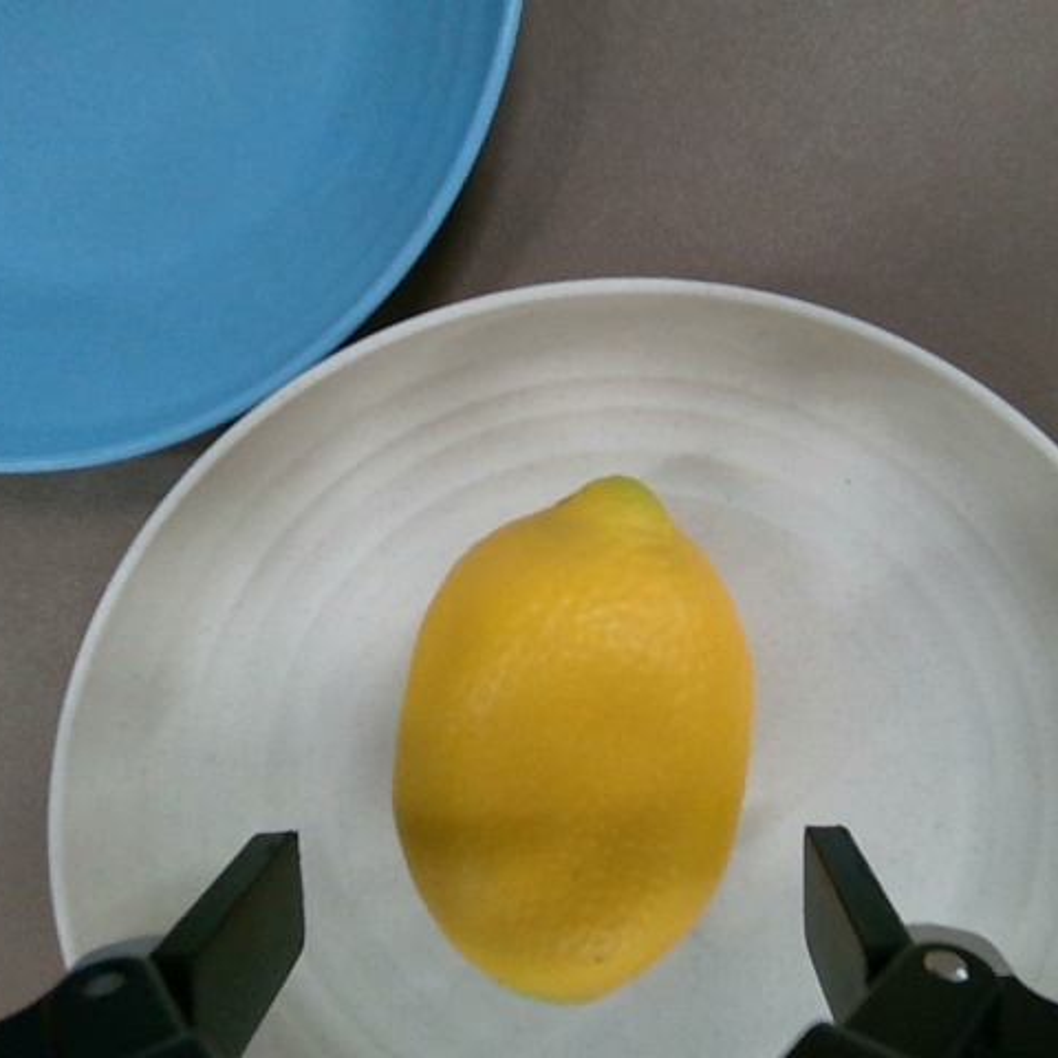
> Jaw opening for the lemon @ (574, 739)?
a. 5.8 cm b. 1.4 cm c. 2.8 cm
a.
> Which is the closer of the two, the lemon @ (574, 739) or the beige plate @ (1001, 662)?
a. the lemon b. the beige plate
a.
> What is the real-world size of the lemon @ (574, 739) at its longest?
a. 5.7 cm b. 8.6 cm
b.
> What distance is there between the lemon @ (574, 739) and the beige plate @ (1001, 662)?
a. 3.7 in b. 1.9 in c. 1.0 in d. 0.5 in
a.
